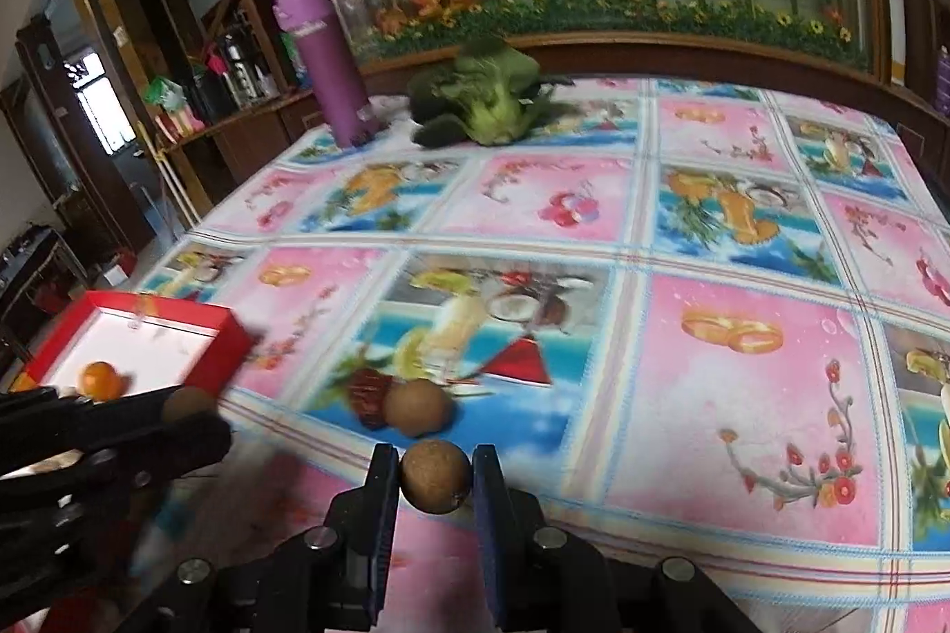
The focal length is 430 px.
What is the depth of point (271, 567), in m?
0.068
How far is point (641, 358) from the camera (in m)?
0.166
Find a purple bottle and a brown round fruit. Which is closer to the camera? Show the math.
Purple bottle: pixel (307, 14), depth ≈ 35.2 cm
Brown round fruit: pixel (433, 466), depth ≈ 11.1 cm
Compare the depths: 11.1 < 35.2
Closer: brown round fruit
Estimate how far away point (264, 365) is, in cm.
23.0
